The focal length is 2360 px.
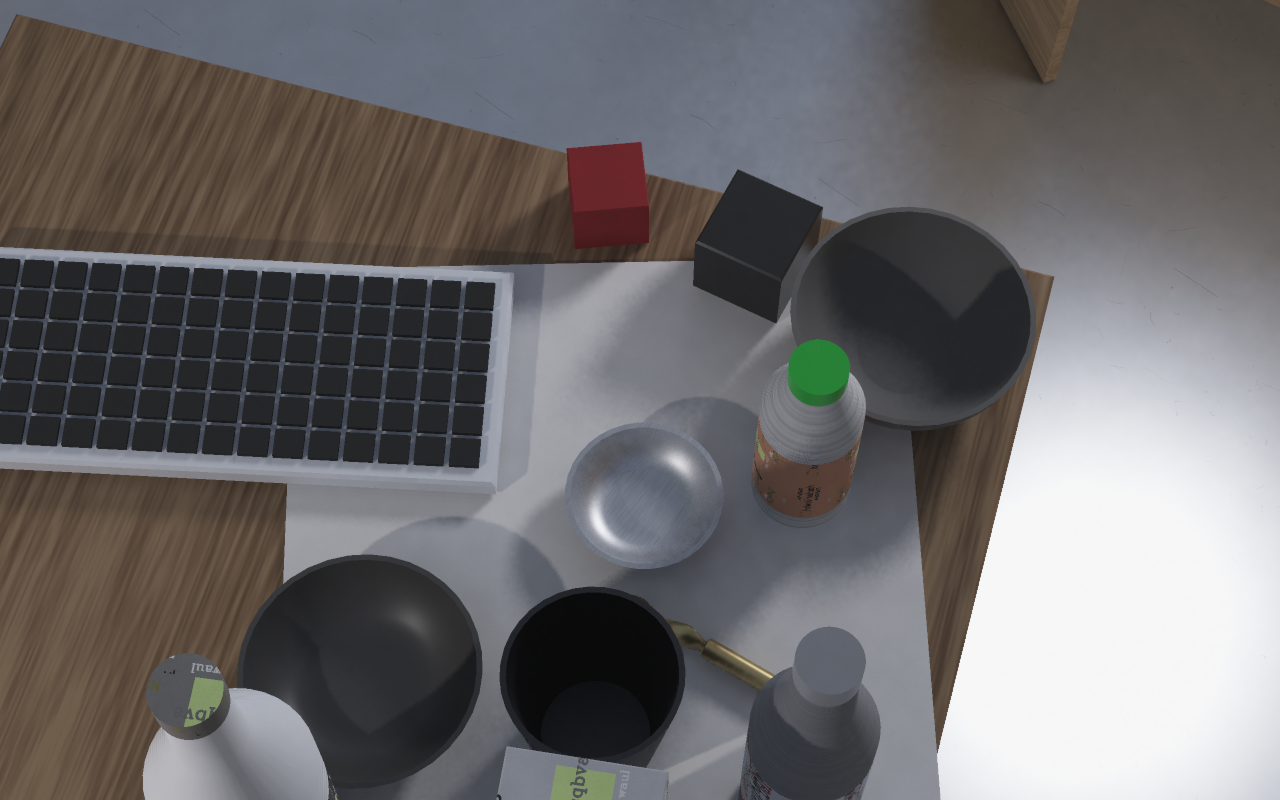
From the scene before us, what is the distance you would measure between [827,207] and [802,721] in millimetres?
1454

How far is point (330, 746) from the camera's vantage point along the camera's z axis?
1.209 metres

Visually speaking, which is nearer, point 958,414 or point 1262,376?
point 958,414

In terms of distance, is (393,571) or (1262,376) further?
(1262,376)

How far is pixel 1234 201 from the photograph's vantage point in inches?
96.14

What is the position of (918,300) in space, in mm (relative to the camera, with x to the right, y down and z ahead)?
(156, -56, 1319)

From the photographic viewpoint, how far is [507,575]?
1255mm

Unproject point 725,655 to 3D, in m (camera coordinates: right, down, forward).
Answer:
(0.044, 0.133, 1.224)

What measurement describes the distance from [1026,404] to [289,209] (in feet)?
3.797

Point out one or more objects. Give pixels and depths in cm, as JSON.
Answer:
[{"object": "bottle", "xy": [808, 436], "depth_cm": 116.9}, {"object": "bowl", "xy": [368, 664], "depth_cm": 123.0}]

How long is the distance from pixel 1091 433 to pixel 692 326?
109.8 centimetres

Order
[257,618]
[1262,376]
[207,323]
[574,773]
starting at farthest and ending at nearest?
[1262,376], [207,323], [257,618], [574,773]

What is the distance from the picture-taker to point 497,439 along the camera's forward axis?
4.181 ft

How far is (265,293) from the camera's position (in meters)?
1.307

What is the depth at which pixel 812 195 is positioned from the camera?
8.019 feet

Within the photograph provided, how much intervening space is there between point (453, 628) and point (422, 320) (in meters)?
0.182

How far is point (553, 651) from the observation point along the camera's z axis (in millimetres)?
1183

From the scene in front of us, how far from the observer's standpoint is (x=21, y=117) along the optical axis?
137.7 centimetres
